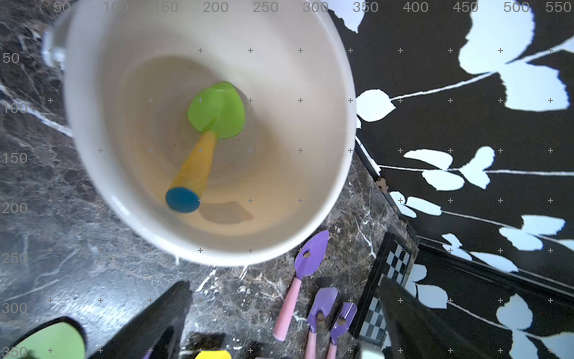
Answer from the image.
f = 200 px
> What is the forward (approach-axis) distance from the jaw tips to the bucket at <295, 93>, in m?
0.177
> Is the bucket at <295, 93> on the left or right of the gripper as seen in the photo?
right
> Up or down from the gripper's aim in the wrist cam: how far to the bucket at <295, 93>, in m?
0.062 up
